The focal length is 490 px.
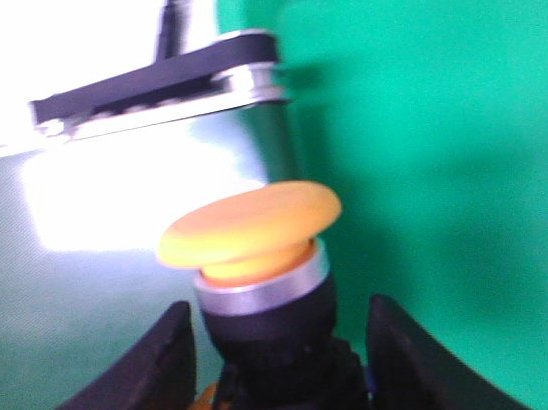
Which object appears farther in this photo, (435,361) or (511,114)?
(511,114)

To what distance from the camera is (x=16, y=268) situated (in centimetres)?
19.5

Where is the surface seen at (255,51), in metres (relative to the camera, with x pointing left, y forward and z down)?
(0.007, 0.179, -0.056)

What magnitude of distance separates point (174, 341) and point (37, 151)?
127 millimetres

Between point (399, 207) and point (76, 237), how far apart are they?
0.479 ft

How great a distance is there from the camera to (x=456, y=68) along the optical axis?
0.769 feet

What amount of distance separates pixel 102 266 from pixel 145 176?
0.039 meters

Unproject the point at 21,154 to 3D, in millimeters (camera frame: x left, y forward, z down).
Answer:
(98, 193, -20)

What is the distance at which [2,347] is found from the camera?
19.7cm

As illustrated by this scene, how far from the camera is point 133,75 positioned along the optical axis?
201 mm

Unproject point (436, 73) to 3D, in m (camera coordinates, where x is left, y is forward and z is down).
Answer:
(-0.077, 0.236, -0.063)

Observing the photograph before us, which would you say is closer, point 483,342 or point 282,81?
point 282,81

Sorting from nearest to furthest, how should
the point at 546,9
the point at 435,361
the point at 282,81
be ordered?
the point at 435,361, the point at 282,81, the point at 546,9

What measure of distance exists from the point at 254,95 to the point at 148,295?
0.278 feet

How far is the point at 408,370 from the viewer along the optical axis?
0.083m

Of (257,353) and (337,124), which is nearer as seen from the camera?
(257,353)

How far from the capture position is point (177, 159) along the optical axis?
0.184 meters

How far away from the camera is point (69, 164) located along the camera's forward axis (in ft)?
0.624

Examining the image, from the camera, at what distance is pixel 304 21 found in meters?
0.244

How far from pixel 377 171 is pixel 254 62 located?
92 mm

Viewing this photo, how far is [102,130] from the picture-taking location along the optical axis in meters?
0.189

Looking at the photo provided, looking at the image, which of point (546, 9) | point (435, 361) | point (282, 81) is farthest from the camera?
point (546, 9)
